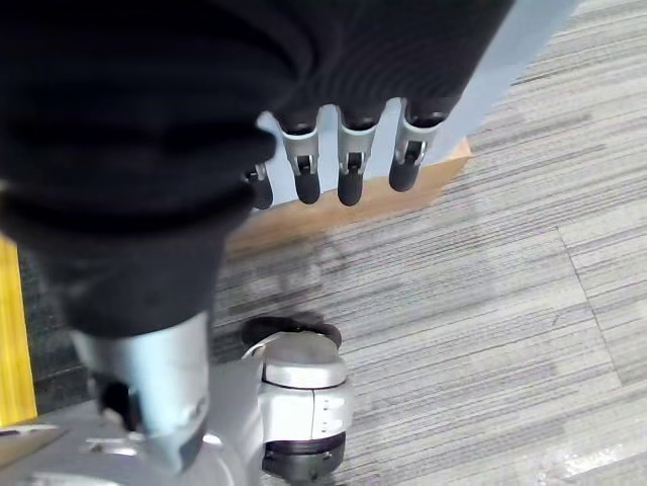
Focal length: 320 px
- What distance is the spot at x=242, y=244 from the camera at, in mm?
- approx. 607mm
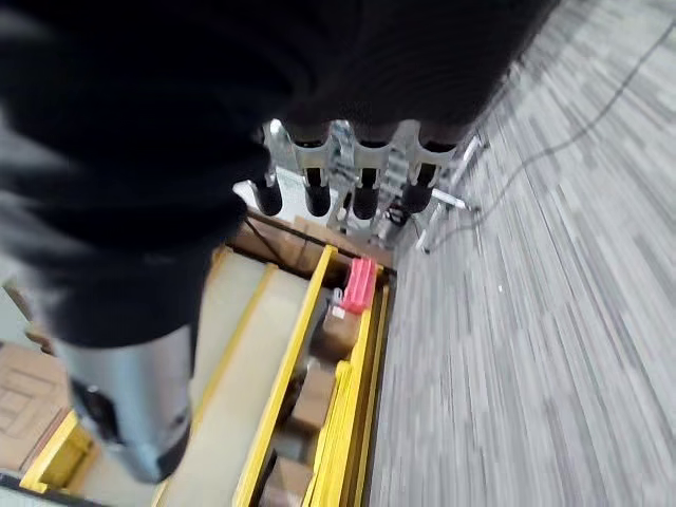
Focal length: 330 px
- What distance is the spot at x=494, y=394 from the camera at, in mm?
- approx. 873mm
